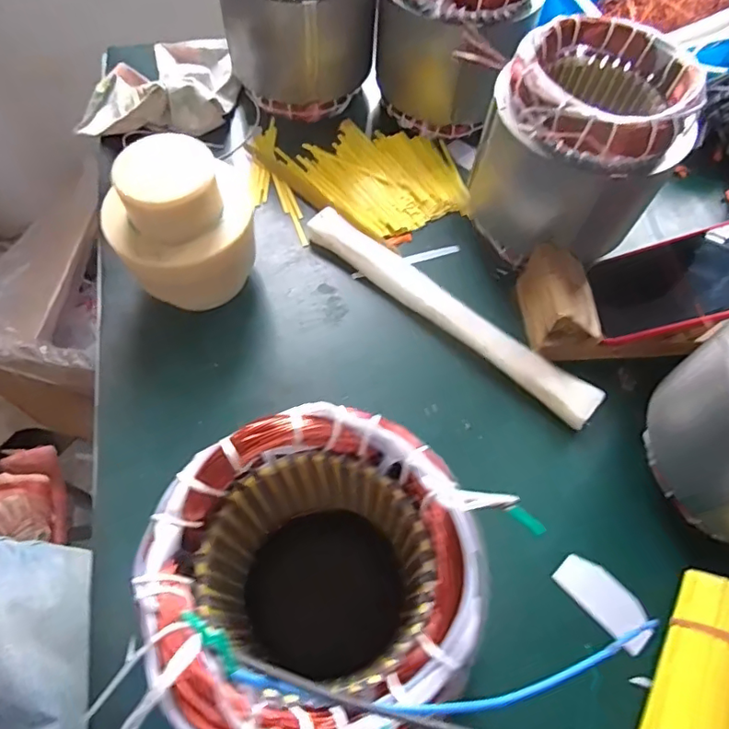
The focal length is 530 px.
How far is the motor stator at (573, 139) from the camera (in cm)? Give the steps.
Edges: (586, 16), (586, 266)
Actual size ≈ 21.9 cm
Apparent size = 266 − 16 = 250 px
Depth = focal length × actual size / apparent size = 530 × 21.9 / 250 = 46.4 cm
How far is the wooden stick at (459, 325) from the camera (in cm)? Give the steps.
Edges: (308, 221), (593, 414)
Actual size ≈ 30.9 cm
Apparent size = √((593 − 308)² + (414 − 221)²) = 344 px
Depth = focal length × actual size / apparent size = 530 × 30.9 / 344 = 47.6 cm
